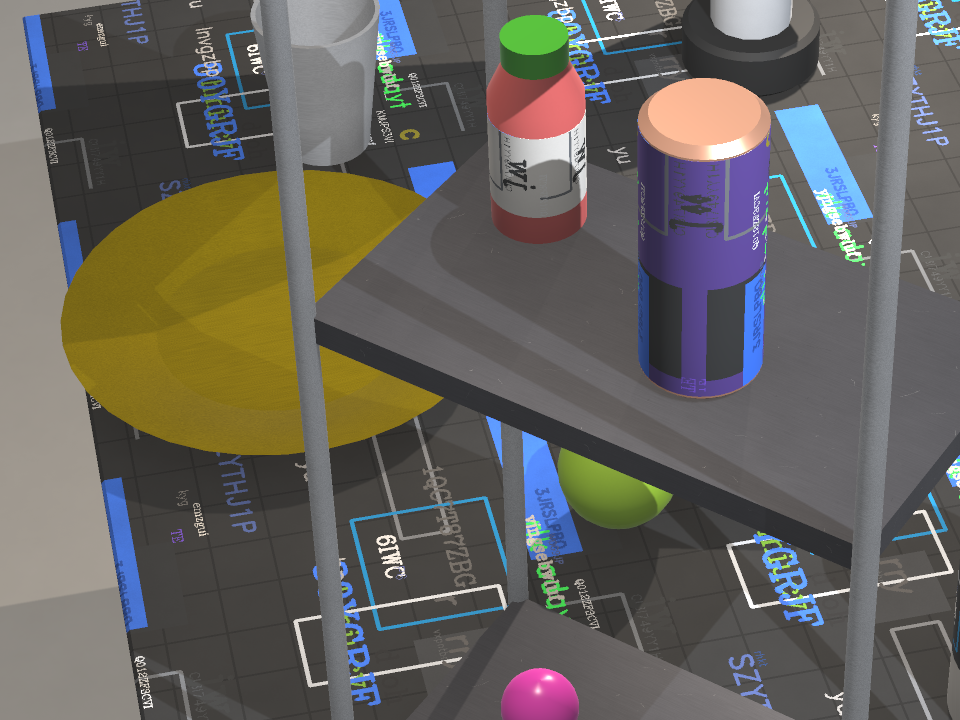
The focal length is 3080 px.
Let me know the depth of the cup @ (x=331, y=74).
~1.91 m

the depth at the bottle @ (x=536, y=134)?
~1.34 m

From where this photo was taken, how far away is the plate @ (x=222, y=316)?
~1.85 m

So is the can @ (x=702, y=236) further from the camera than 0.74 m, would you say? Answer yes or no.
yes

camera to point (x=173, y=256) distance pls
~1.88 m

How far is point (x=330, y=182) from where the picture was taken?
~1.92 m

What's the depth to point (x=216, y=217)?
~1.91 m

